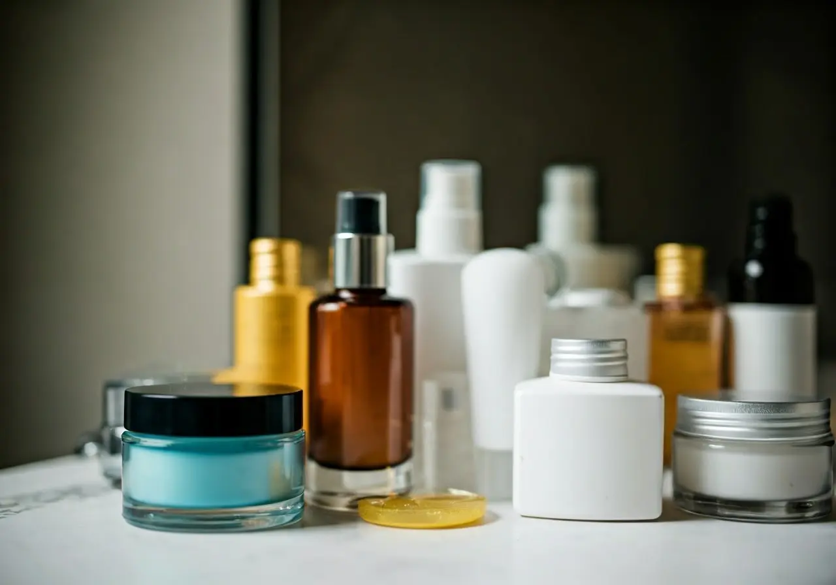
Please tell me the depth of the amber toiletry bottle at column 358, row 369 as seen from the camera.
23.7 inches
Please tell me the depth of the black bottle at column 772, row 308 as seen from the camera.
26.6 inches
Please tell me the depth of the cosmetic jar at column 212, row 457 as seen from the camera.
21.4 inches
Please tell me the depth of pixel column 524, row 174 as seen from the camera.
31.7 inches
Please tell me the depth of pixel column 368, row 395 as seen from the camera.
23.7 inches
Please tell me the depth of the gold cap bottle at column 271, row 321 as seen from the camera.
26.1 inches
